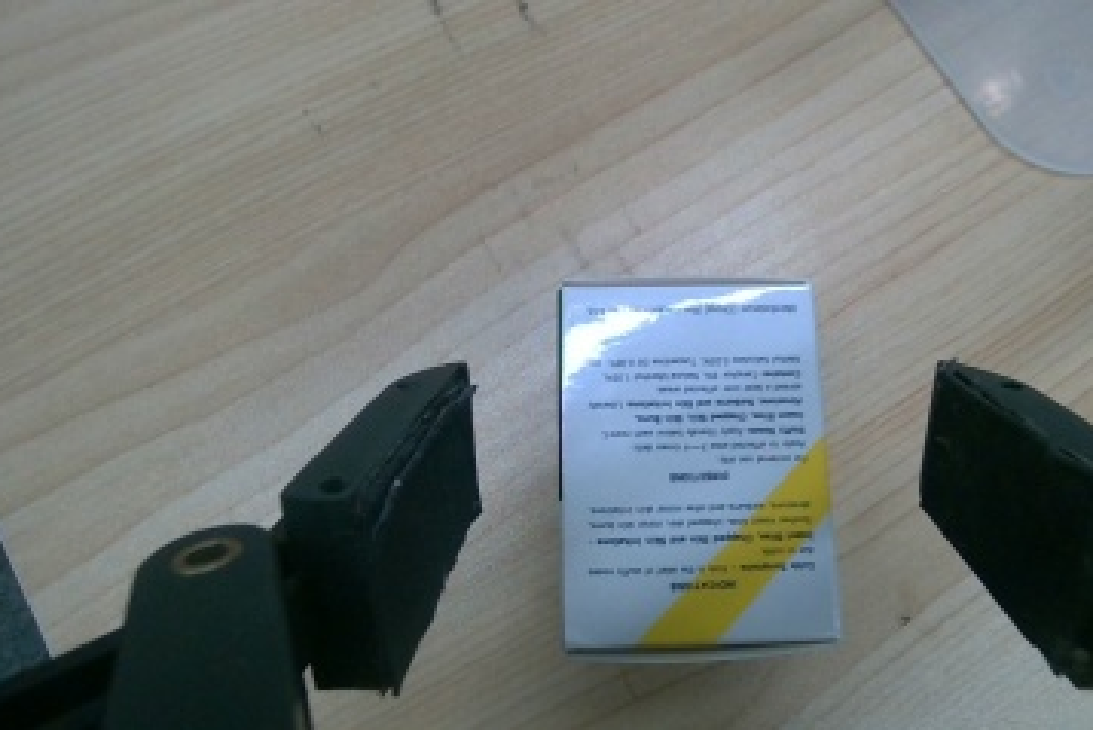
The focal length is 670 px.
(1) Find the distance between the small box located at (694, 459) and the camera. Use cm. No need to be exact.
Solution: approximately 11 centimeters
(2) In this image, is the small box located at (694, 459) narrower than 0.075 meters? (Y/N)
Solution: Y
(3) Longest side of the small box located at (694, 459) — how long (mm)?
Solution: approximately 62 millimeters
